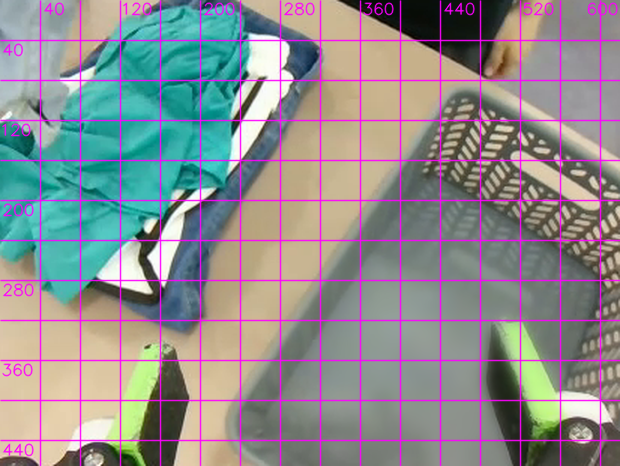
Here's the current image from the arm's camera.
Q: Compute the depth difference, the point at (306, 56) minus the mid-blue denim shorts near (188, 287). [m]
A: about 0.093 m
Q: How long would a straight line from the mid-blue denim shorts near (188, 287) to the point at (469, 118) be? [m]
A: about 0.252 m
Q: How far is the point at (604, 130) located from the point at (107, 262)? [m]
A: about 1.638 m
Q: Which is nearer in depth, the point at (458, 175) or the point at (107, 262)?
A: the point at (107, 262)
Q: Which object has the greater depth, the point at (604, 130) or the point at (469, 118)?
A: the point at (604, 130)
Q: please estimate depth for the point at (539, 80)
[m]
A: about 1.618 m
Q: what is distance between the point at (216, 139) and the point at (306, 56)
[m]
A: about 0.138 m
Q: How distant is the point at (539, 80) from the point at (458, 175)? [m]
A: about 1.372 m
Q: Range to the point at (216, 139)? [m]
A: about 0.428 m
